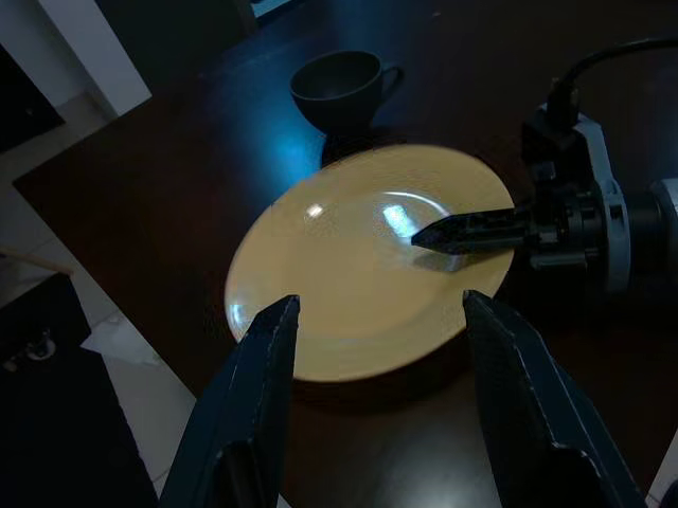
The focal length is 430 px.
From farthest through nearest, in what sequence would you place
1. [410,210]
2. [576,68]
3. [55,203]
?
[55,203]
[410,210]
[576,68]

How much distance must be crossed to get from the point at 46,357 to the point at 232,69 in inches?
34.49

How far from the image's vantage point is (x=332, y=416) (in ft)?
0.892

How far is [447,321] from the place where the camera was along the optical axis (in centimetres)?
27.2

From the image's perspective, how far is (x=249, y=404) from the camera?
71mm

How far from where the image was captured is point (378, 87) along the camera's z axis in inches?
16.07

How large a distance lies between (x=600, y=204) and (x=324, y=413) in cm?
20.6

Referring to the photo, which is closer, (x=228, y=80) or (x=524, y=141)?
(x=524, y=141)

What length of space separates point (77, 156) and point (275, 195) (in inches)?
12.32

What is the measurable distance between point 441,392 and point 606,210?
0.468 ft

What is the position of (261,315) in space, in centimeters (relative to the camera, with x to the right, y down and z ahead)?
(-1.9, 1.5, 9.8)

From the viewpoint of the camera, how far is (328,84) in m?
0.460

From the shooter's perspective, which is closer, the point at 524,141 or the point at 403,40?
the point at 524,141

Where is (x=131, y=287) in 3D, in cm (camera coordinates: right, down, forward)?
(-19.6, 3.4, 40.0)

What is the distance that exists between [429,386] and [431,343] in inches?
1.21

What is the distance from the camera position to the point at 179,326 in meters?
0.360

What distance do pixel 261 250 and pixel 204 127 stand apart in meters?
0.258

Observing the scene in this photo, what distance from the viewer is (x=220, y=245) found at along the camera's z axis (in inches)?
15.90

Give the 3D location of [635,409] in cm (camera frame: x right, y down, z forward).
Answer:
(16.5, 8.9, 24.1)

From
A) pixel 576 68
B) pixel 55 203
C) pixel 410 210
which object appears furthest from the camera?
pixel 55 203

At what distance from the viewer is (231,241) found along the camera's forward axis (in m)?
0.403

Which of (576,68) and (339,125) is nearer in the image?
(576,68)

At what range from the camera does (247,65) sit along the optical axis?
0.610 meters
